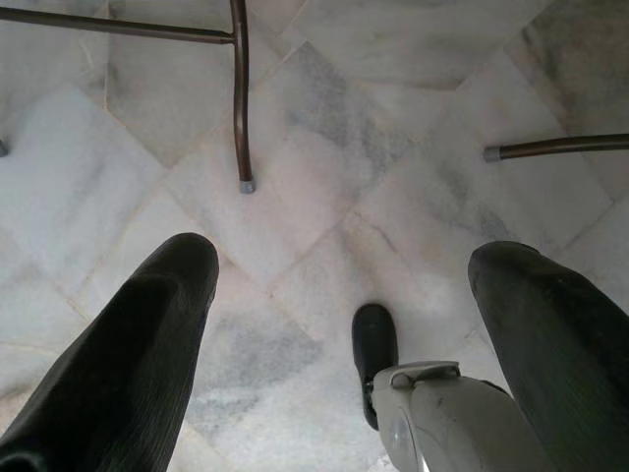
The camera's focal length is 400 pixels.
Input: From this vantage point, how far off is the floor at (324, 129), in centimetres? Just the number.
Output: 67.0
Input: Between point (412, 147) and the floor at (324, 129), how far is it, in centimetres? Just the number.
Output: 14.8
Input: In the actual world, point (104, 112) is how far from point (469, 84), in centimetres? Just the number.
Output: 62.6
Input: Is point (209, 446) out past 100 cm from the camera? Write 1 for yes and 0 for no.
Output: 0
